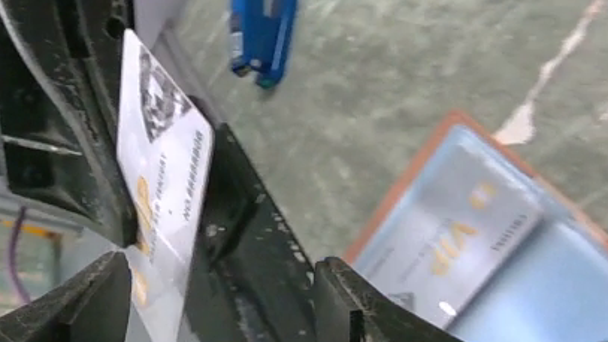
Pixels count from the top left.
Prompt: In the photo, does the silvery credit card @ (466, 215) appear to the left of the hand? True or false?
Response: False.

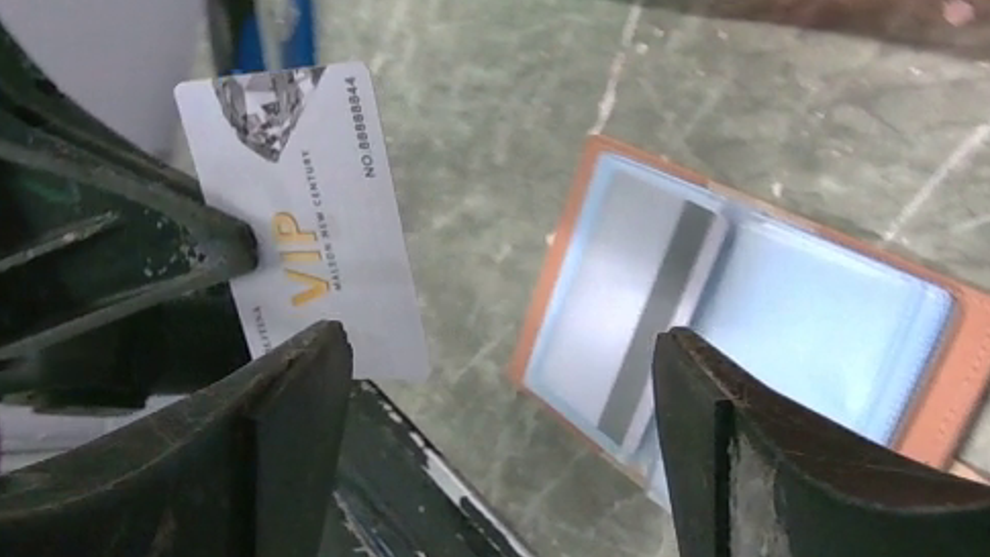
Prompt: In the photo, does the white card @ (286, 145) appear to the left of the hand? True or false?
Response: True.

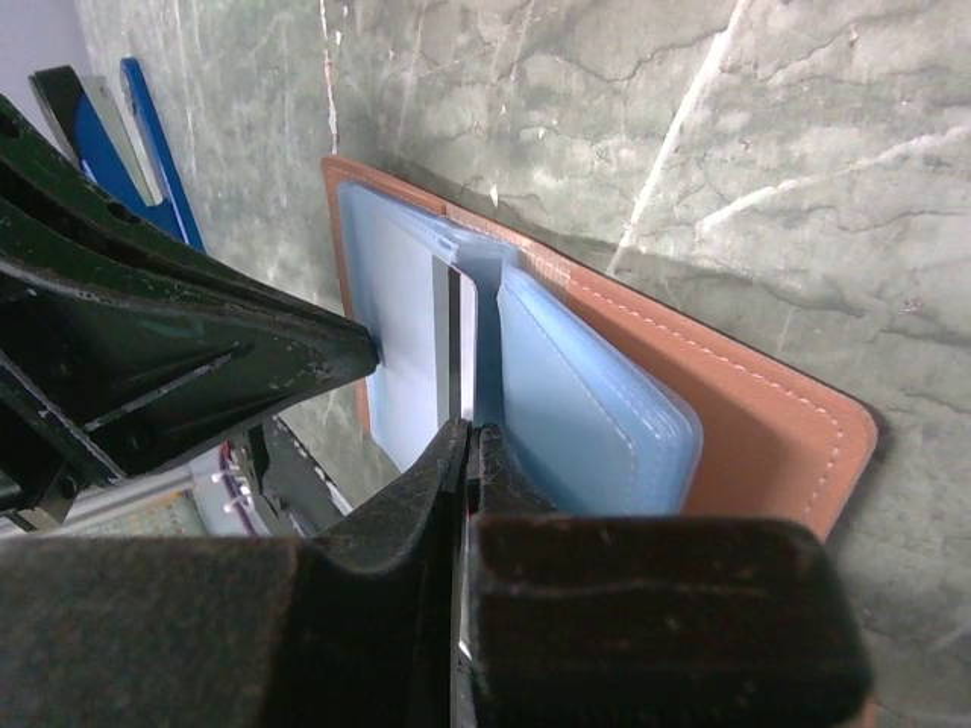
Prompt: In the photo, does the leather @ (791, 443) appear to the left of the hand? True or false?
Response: False.

